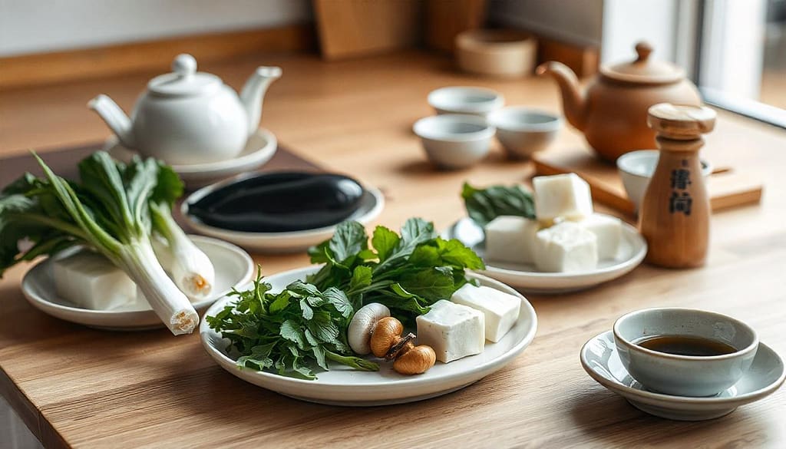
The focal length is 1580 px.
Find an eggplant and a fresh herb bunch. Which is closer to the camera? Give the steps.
Eggplant: at (280, 202), depth ≈ 154.1 cm
Fresh herb bunch: at (393, 266), depth ≈ 131.1 cm
Depths: 131.1 < 154.1
Closer to the camera: fresh herb bunch
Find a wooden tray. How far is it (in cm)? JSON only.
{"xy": [614, 189], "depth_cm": 165.0}
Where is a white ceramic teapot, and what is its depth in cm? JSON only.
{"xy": [189, 114], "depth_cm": 167.5}
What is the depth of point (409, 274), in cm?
130.5
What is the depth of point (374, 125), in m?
2.005
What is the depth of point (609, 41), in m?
2.184
